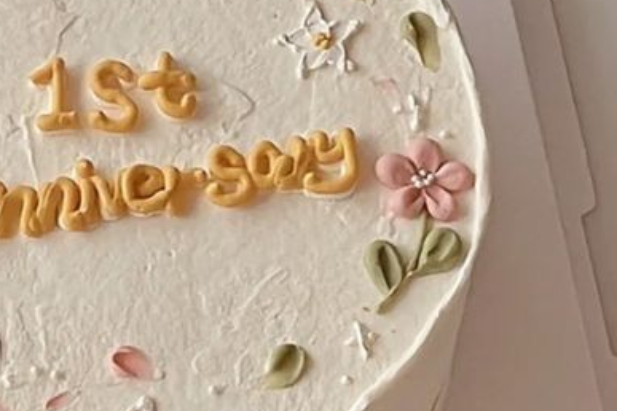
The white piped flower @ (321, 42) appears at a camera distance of 76.8 centimetres.
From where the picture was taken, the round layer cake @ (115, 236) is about 75.0 centimetres away.
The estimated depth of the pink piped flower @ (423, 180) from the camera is 75.3 centimetres.
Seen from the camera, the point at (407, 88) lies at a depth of 76.5 centimetres.
